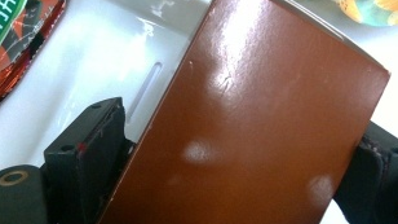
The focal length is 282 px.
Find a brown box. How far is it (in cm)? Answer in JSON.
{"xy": [240, 141], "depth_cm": 6.7}
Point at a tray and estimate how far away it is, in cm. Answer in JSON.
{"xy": [111, 36], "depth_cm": 15.2}
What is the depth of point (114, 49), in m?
0.15
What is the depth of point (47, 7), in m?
0.13
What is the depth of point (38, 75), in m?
0.15
